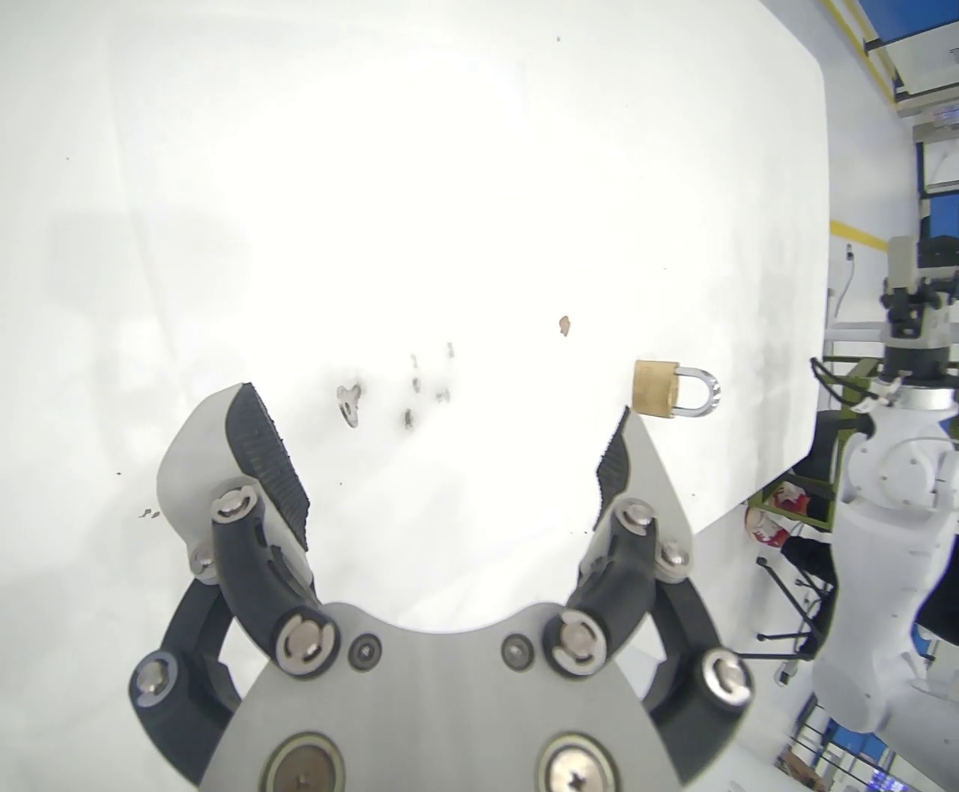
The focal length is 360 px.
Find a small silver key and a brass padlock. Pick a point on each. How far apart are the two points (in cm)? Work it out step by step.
Small silver key: at (348, 400), depth ~ 18.3 cm
Brass padlock: at (663, 385), depth ~ 27.8 cm
Gap in the image plane ~ 21.9 cm
Depth gap = 27.8 - 18.3 = 9.5 cm
Straight-line distance = sqrt(gap in the image plane**2 + depth gap**2) = sqrt(21.9**2 + 9.5**2) = 23.9 cm
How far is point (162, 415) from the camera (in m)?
0.145
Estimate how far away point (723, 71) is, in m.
0.313
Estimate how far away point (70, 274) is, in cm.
12.4
